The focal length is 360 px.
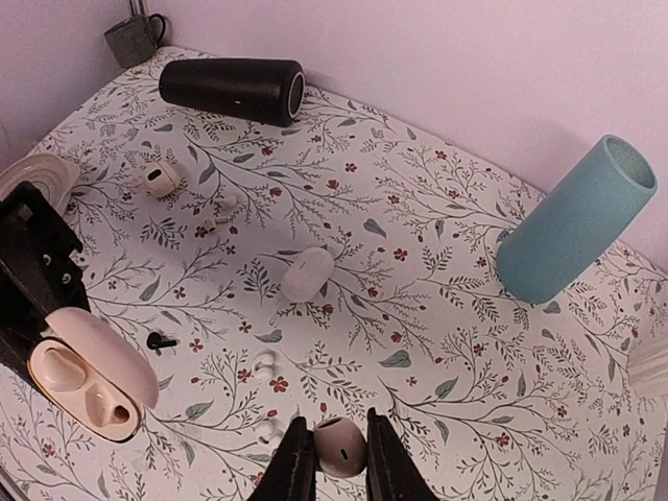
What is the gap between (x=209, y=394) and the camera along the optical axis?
31.0cm

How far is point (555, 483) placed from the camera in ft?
0.935

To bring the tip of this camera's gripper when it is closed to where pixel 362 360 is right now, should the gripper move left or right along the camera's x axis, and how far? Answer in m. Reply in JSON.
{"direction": "right", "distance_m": 0.026}

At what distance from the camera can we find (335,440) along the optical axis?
78 millimetres

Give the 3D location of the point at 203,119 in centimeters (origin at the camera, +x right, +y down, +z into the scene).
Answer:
(-20.2, -19.7, 49.5)

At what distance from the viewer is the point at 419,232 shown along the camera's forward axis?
43.1 centimetres

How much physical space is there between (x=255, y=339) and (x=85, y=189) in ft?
1.079

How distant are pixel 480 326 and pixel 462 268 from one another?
0.074 meters

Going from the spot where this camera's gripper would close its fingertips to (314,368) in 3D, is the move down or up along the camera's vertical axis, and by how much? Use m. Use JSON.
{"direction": "down", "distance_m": 0.066}

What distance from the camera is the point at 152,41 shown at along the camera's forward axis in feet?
1.849

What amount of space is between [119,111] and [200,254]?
0.338 meters

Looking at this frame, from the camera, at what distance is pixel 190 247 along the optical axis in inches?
15.22

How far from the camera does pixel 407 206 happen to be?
450 mm

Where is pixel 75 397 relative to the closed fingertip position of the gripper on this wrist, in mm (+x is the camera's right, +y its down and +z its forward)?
(-99, 4, 8)

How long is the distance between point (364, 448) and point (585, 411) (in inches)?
16.46

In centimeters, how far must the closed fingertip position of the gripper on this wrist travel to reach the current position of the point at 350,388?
25.1

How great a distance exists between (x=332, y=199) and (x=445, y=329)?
20.6 cm

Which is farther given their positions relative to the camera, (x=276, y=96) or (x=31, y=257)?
(x=276, y=96)

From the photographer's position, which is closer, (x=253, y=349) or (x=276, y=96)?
(x=253, y=349)

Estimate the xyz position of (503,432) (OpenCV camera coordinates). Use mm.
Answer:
(180, 196, 316)

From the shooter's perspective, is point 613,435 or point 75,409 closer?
point 75,409

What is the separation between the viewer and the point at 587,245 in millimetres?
287

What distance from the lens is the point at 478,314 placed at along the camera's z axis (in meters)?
0.383

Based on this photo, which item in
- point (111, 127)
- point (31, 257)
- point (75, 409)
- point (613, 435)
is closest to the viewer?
point (75, 409)

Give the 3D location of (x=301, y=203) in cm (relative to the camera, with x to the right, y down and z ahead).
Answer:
(-4.2, -5.6, 43.4)

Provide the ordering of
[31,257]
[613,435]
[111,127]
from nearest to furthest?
[31,257], [613,435], [111,127]

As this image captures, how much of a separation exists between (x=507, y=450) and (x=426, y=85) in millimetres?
484
